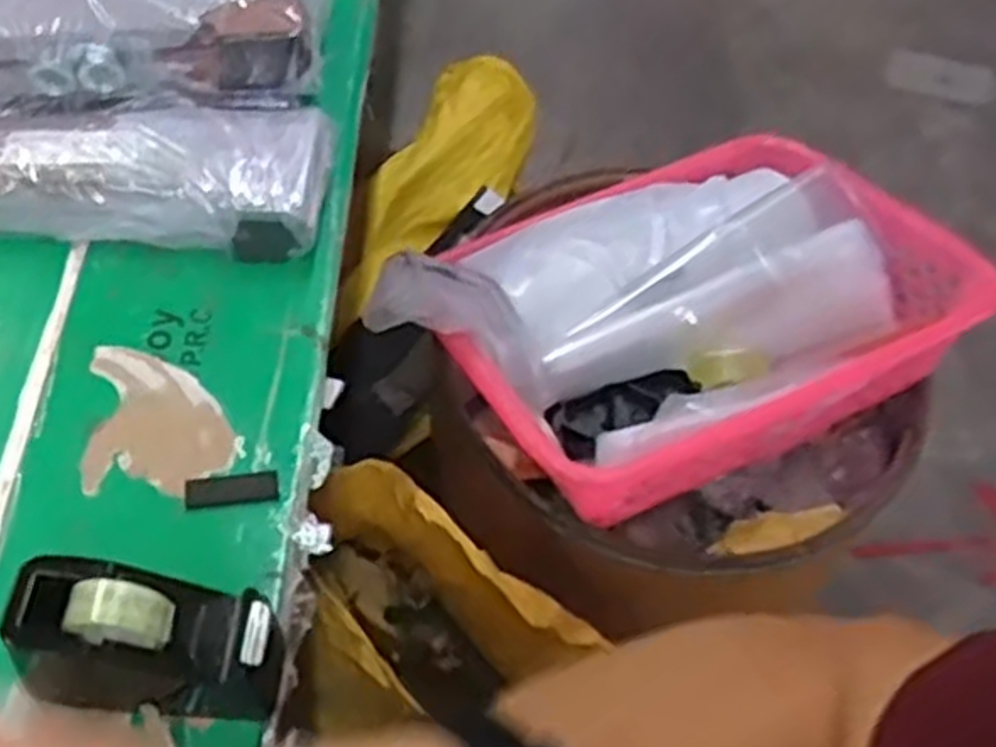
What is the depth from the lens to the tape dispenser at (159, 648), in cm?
46.8
